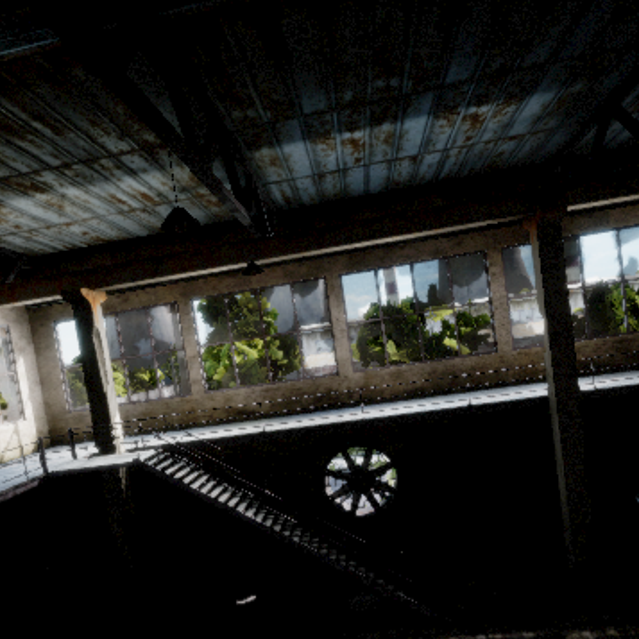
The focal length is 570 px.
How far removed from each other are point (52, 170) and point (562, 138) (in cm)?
1072

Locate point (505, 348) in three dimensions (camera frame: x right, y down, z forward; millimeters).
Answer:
(4720, 805, 15025)

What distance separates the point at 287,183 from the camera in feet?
44.2

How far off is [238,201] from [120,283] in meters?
3.86

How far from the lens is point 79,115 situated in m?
8.71

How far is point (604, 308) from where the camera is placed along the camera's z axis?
99.9 feet

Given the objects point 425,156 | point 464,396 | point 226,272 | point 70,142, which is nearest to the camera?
point 70,142

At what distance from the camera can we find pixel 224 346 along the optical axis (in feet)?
103

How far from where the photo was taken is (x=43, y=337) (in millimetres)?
15911

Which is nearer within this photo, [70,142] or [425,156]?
[70,142]

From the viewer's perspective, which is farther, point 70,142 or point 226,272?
point 226,272

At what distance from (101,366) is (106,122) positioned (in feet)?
18.7

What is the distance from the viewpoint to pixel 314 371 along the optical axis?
36832 mm

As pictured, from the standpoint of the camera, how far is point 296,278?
50.8ft

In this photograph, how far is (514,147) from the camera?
13713mm

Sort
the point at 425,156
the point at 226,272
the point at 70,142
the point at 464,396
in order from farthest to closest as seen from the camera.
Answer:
the point at 226,272, the point at 464,396, the point at 425,156, the point at 70,142

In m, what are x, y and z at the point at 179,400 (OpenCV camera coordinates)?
(-3.90, 2.27, 15.57)

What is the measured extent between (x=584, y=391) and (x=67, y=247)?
1345 cm

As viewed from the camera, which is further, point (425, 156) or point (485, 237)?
point (485, 237)

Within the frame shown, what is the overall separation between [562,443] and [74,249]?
13301mm

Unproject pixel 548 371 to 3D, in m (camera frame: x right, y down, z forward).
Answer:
(4.73, 1.14, 12.20)

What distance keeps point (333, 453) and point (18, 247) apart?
9961 millimetres

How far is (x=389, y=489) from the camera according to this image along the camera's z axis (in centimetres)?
1506
